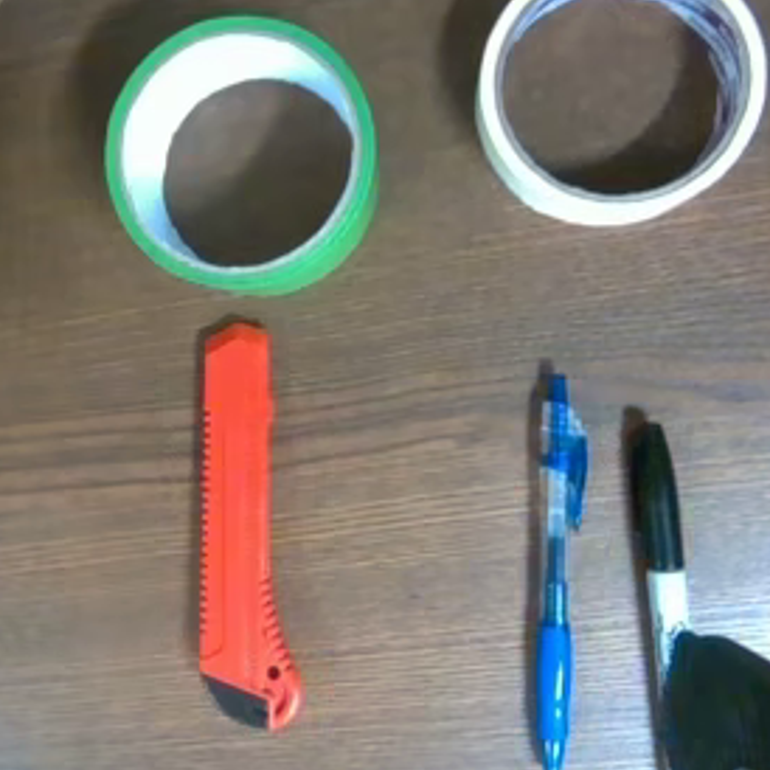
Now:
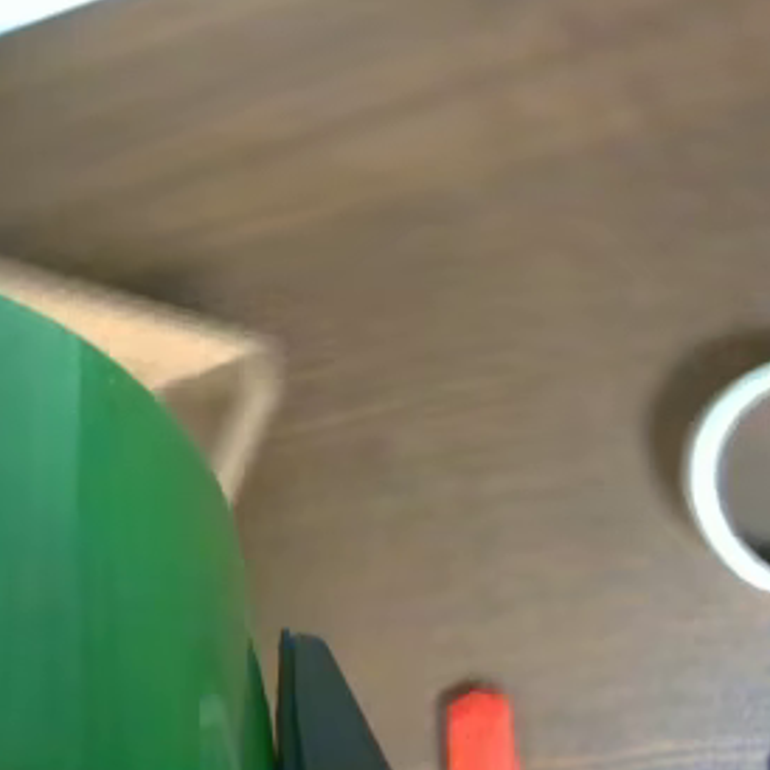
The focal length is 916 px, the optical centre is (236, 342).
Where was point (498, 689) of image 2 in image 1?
[259, 326]
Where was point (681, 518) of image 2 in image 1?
[468, 139]
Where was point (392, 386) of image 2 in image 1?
[166, 0]
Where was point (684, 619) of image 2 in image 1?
[459, 248]
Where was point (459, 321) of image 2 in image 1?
out of view
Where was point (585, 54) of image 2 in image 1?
out of view
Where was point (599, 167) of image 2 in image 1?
out of view
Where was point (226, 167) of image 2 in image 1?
out of view
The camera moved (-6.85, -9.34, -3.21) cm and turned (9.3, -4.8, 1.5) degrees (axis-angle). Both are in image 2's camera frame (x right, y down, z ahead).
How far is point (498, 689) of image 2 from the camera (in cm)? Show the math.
In image 1: (259, 326)
Lens distortion: small
Without the rotation = (259, 326) rotated by (-9.3, 4.8, -1.5) degrees = (338, 474)
Disparity in y = 474 - 689 = -215 px
Pixels from centre = 474 - 342 = 132 px
Depth = (focal length × move down - pixels from centre × move ahead) / disparity = (916 × (-9.34) - 132 × (-3.21)) / (-215) = (-8555.44 - (-423.72)) / (-215) = -8131.72 / (-215) = 37.8 cm
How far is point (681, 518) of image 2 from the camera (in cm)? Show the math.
In image 1: (468, 139)
Lens distortion: small
Without the rotation = (468, 139) rotated by (-9.3, 4.8, -1.5) degrees = (542, 281)
Disparity in y = 281 - 518 = -237 px
Pixels from centre = 281 - 342 = -61 px
Depth = (focal length × move down - pixels from centre × move ahead) / disparity = (916 × (-9.34) - (-61) × (-3.21)) / (-237) = (-8555.44 - 195.81) / (-237) = -8751.25 / (-237) = 36.9 cm
